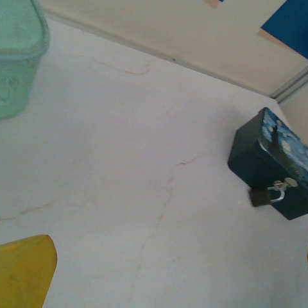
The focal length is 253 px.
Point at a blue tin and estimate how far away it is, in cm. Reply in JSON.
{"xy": [289, 157], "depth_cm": 41.9}
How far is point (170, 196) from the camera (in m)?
0.328
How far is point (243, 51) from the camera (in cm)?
58.8
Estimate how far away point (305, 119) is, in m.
0.739
